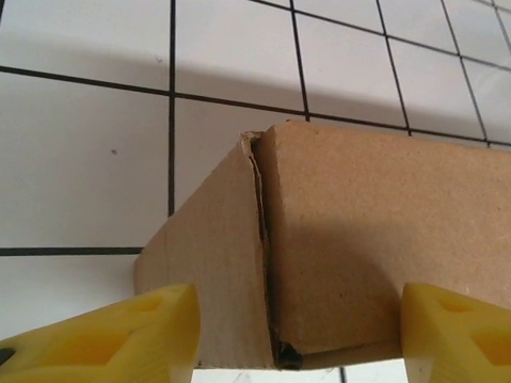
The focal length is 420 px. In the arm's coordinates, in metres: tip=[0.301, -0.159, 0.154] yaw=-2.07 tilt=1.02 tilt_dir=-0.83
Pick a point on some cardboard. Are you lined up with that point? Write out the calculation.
Cardboard: at (304, 235)
Spot straight below the gripper: (297, 305)
Offset right in the picture ≈ -0.004 m
Offset up in the picture ≈ 0.014 m
Picture right, in the arm's axes = (cos(yaw), sin(yaw)) = (cos(-2.07), sin(-2.07)) = (-0.479, -0.878)
Picture up, in the arm's axes = (-sin(yaw), cos(yaw)) = (0.878, -0.479)
Move = offset right · picture right + offset up · picture up = -0.004 · (-0.479, -0.878) + 0.014 · (0.878, -0.479) = (0.014, -0.003) m
Target = tip + move = (0.301, -0.159) + (0.014, -0.003) = (0.315, -0.162) m
Distance to move = √(0.014² + (-0.003)²) = 0.014 m
Lined up (within 0.02 m)? 0.014 < 0.02, so yes
